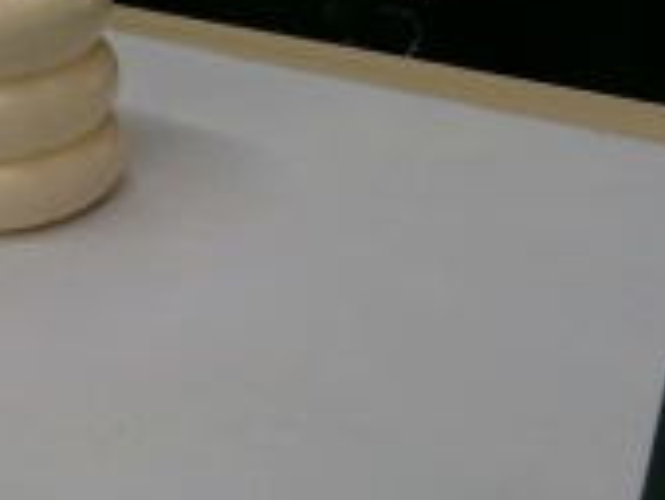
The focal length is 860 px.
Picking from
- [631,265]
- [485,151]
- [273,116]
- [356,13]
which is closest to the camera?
[631,265]

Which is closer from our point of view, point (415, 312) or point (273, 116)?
point (415, 312)

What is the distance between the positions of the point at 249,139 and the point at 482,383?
0.640 feet

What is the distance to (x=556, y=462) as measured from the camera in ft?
0.828

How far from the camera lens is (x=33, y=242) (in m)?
0.341

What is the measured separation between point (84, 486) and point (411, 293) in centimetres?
14.1

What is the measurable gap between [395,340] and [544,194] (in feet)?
0.400

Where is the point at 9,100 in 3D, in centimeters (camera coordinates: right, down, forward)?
(-12.1, -5.8, 31.2)

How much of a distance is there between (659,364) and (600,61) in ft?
4.262

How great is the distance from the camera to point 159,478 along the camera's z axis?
0.774 ft

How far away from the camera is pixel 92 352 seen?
0.282m

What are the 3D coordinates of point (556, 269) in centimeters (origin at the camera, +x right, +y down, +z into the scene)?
(7.8, 0.8, 33.7)

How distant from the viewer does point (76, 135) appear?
337 millimetres

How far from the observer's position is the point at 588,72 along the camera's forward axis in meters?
1.541

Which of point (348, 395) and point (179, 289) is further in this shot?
point (179, 289)

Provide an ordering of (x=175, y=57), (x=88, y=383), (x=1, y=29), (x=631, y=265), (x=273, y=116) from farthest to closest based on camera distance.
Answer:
(x=175, y=57), (x=273, y=116), (x=631, y=265), (x=1, y=29), (x=88, y=383)

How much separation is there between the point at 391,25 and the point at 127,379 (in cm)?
162.7

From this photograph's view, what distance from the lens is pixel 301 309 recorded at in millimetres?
310

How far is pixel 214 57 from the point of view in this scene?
52.5 centimetres

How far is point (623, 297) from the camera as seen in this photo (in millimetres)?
324

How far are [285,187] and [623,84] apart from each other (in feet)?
4.064

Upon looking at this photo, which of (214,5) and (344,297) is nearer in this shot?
(344,297)

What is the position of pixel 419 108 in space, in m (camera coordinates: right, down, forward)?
(0.040, -0.071, 0.460)
